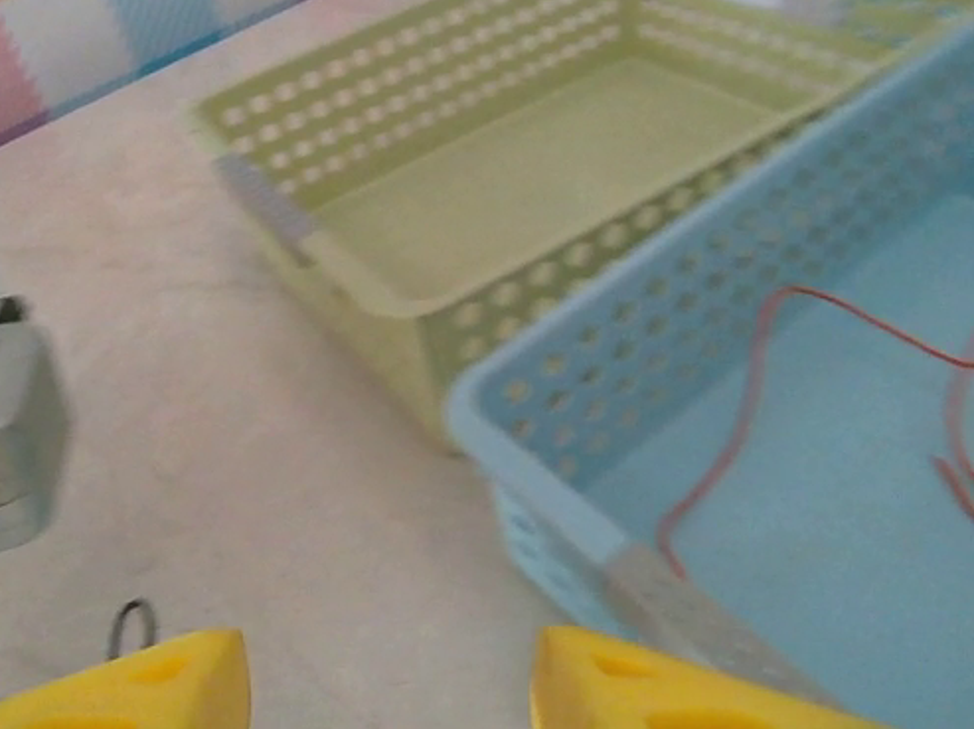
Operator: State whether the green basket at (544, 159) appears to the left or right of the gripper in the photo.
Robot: right
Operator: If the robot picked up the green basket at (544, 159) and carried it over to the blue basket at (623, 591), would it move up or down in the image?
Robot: down
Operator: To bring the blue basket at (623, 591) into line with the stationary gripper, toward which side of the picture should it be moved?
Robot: left
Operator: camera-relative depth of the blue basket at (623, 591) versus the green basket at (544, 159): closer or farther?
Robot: closer
